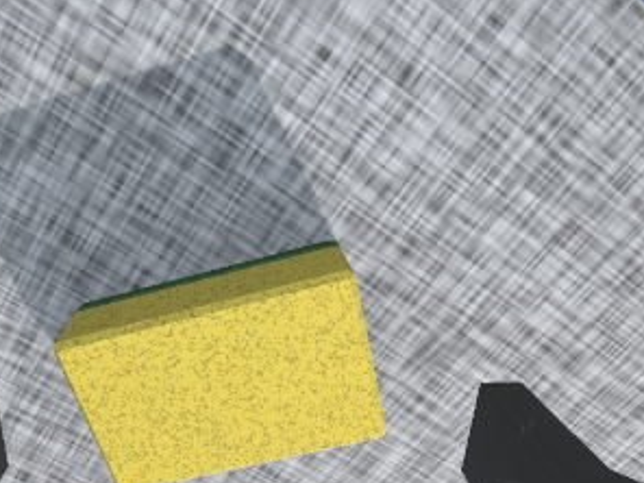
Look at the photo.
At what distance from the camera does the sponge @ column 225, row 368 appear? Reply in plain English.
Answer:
Maybe 0.156 meters.
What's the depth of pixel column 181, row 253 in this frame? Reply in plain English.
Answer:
0.176 meters.
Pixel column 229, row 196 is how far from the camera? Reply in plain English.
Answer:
The depth is 0.173 meters.
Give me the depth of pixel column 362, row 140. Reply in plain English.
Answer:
Estimated at 0.174 meters.
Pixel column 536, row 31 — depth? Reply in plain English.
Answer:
0.172 meters from the camera.
